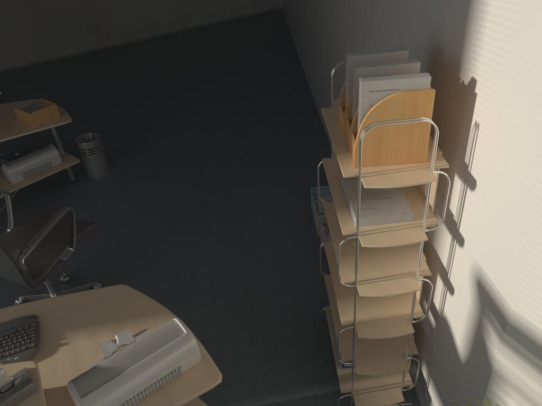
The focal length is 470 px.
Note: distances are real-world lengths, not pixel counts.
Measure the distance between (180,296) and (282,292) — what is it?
0.67 meters

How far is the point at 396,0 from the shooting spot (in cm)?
216

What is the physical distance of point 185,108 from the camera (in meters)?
5.59

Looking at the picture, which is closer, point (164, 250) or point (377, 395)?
point (377, 395)

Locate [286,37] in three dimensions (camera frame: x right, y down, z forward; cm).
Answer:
(25, -267, 759)

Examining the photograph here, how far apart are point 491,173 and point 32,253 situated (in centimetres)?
248

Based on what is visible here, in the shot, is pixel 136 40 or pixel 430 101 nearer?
pixel 430 101

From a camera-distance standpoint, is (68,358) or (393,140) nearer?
(393,140)

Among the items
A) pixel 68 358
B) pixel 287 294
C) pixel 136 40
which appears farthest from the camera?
pixel 136 40

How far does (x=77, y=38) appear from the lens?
765cm

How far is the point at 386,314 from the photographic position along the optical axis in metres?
2.02

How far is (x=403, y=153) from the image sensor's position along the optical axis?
156cm

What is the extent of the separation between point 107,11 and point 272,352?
22.8ft

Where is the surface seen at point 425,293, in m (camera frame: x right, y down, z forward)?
(0.71, 0.42, 2.17)

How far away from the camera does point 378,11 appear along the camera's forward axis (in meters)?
2.48

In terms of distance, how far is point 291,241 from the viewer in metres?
3.43

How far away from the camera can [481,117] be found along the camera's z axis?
4.74 feet

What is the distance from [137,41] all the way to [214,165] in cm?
475

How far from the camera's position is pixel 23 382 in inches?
60.2

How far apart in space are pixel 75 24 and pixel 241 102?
12.4ft

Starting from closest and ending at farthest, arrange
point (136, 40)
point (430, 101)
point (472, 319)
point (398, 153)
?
1. point (430, 101)
2. point (398, 153)
3. point (472, 319)
4. point (136, 40)

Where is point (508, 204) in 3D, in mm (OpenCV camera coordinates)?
(677, 5, 1339)

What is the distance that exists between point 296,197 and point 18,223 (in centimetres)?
204
